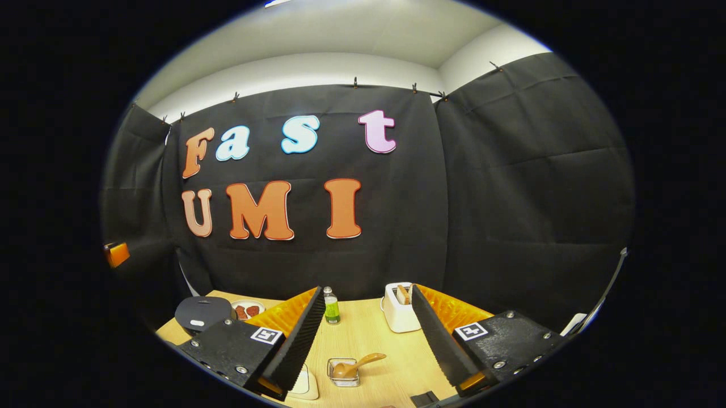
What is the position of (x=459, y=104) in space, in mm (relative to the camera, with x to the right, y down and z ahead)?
(553, -689, 779)

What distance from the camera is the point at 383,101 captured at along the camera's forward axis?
860mm

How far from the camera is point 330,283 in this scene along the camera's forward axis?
0.856 meters

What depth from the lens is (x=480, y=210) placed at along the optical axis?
2.375ft

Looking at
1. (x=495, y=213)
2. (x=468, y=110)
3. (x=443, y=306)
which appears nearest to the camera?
(x=443, y=306)

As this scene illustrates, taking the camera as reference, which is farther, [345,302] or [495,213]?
[345,302]

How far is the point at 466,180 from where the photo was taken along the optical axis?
807mm

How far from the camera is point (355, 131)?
2.772 feet

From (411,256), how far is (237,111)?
1.378 m

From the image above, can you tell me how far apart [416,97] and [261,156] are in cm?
97.9

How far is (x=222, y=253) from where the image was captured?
76.6 cm

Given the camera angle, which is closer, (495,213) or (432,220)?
(495,213)

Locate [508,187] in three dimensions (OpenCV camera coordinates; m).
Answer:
(0.607, -0.101, 0.579)

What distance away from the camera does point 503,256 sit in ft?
1.901

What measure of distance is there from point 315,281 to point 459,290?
0.766 metres

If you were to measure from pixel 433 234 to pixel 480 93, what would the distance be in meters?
0.921

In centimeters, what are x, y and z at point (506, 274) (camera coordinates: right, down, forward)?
(60.7, 31.8, 54.7)

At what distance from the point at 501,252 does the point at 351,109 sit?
1.081m

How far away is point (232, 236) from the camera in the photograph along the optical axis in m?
0.761

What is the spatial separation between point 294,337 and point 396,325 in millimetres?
586

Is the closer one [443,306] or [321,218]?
[443,306]

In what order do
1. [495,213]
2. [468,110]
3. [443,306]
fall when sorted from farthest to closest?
1. [468,110]
2. [495,213]
3. [443,306]

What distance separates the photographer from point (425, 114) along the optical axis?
887 millimetres
